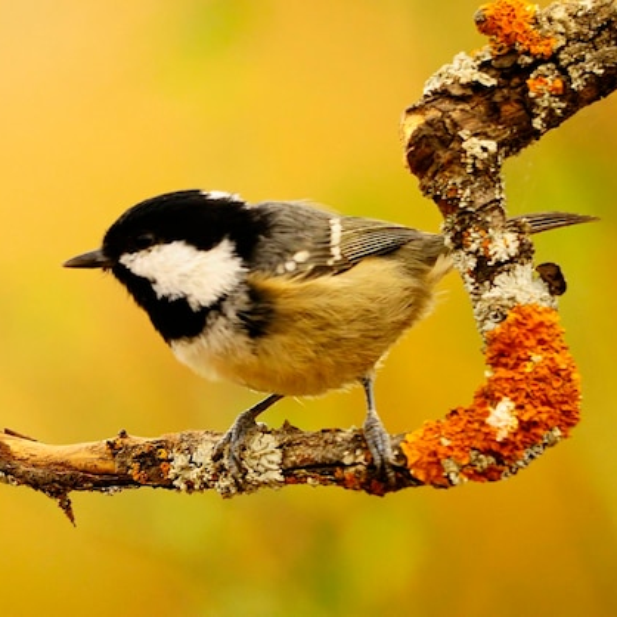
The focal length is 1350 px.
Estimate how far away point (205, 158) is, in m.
0.33
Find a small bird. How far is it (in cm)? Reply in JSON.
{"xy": [278, 293], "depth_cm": 26.3}
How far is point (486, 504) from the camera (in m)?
0.30
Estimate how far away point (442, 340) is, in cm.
31.2
